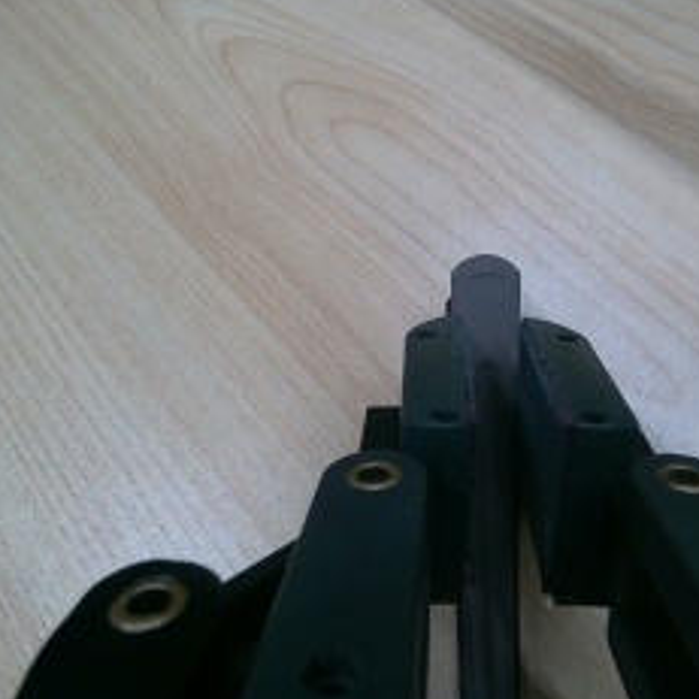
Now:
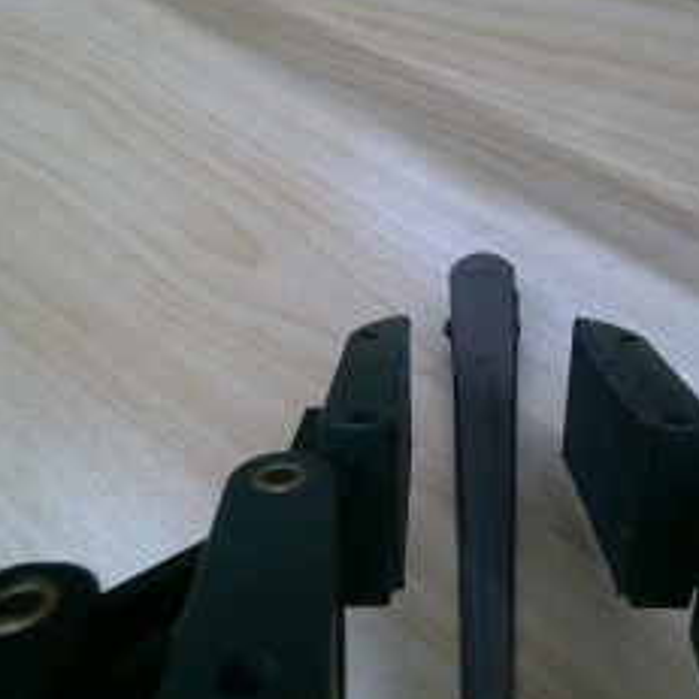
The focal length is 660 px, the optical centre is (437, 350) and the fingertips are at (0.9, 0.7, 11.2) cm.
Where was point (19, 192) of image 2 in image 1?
[373, 252]
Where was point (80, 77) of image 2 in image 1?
[450, 139]
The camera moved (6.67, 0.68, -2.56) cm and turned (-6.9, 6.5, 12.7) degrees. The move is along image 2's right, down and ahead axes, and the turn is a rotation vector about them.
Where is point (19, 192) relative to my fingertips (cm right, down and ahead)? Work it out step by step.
In image 1: (373, 252)
Lens distortion: small
Without the rotation = (373, 252) rotated by (6.9, -6.5, -12.7) degrees = (264, 193)
Parallax in x = 264 - 19 = 245 px
Pixels from centre = 264 - 437 = -173 px
Depth = (focal length * move right - pixels from centre * move ahead) / parallax = (660 * 6.67 - (-173) * (-2.56)) / 245 = (4402.2 - 442.88) / 245 = 3959.32 / 245 = 16.2 cm
Right of the camera = (x - centre x) * depth / focal length = (19 - 437) * 16.2 / 660 = -10.3 cm
Down from the camera = (y - centre y) * depth / focal length = (192 - 350) * 16.2 / 660 = -3.9 cm
From the fingertips = (right, down, depth) - fingertips = (-10.3, -3.9, 16.2) - (0.9, 0.7, 11.2) = (-11.2, -4.6, 5.0) cm
Would closing now pinch that exact spot? no
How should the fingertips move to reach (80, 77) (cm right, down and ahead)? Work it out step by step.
In image 1: (450, 139)
Lens distortion: small
Without the rotation = (450, 139) rotated by (6.9, -6.5, -12.7) degrees = (316, 57)
Parallax in x = 316 - 80 = 236 px
Pixels from centre = 316 - 437 = -121 px
Depth = (focal length * move right - pixels from centre * move ahead) / parallax = (660 * 6.67 - (-121) * (-2.56)) / 236 = (4402.2 - 309.76) / 236 = 4092.44 / 236 = 17.3 cm
Right of the camera = (x - centre x) * depth / focal length = (80 - 437) * 17.3 / 660 = -9.4 cm
Down from the camera = (y - centre y) * depth / focal length = (77 - 350) * 17.3 / 660 = -7.2 cm
From the fingertips = (right, down, depth) - fingertips = (-9.4, -7.2, 17.3) - (0.9, 0.7, 11.2) = (-10.3, -7.9, 6.1) cm
Would closing now pinch that exact spot? no
